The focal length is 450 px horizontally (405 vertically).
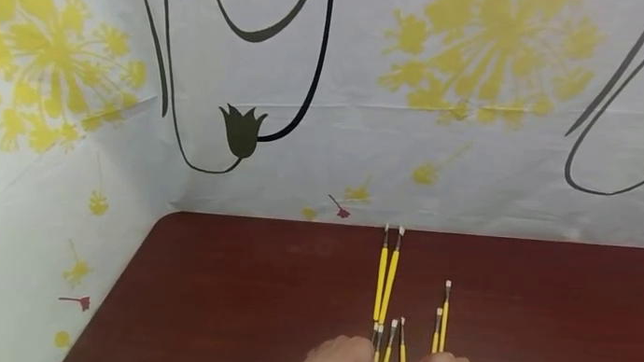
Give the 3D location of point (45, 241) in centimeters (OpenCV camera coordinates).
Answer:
(-37.4, 9.1, 59.5)

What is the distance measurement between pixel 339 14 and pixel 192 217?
50.2 cm

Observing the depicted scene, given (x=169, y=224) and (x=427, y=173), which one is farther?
(x=169, y=224)

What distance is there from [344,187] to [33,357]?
51.9cm

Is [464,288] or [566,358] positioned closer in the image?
[566,358]

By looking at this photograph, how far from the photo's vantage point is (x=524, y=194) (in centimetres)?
68.4

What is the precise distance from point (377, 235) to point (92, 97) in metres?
0.500

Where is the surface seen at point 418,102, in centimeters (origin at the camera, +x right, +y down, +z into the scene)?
(12.9, -11.5, 61.0)

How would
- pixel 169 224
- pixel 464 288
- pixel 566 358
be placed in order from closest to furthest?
pixel 566 358 → pixel 464 288 → pixel 169 224

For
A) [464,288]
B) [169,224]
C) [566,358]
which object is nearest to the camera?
[566,358]

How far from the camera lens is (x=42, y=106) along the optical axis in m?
0.592

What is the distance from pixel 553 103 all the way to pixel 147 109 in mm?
576

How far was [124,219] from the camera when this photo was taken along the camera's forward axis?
747 millimetres

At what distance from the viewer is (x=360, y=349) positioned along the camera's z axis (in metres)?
0.511

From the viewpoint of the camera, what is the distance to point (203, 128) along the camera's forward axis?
70.1 centimetres

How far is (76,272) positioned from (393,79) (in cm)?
54.1

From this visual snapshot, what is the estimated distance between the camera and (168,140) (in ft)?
2.469

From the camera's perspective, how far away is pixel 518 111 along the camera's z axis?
1.941 feet

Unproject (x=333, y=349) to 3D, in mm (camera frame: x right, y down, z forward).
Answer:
(14, 220, 506)

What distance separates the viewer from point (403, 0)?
0.525 metres

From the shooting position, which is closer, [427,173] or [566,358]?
[566,358]

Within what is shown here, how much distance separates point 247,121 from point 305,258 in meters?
0.271

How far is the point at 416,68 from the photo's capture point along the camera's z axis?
1.887ft
